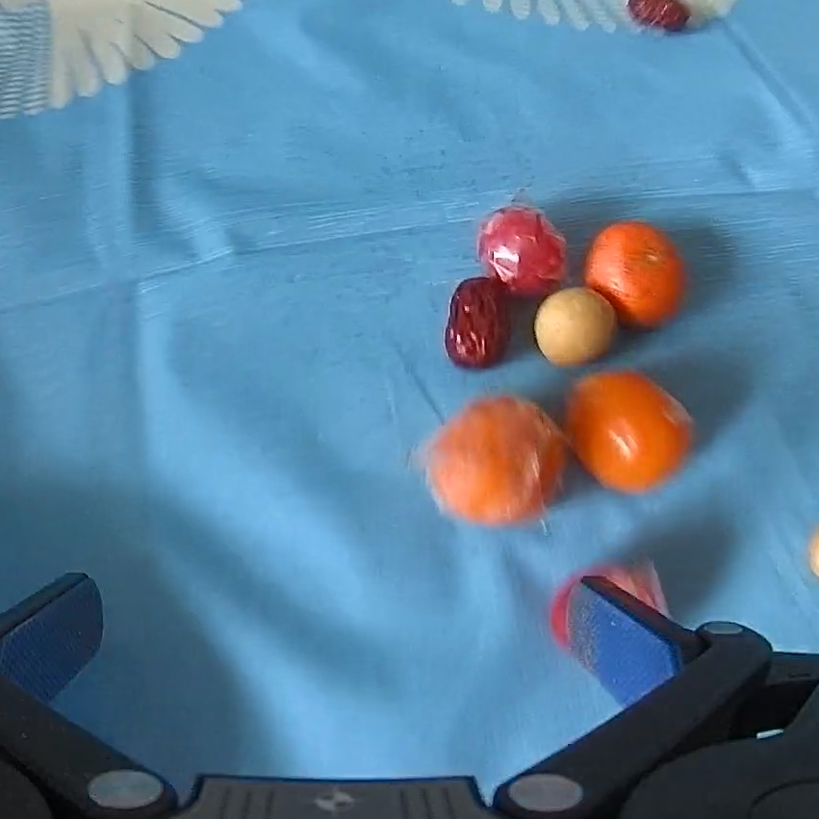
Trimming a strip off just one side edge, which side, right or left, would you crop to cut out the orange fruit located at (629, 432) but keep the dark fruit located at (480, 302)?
right
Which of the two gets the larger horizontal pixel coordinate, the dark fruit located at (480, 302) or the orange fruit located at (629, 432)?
the orange fruit
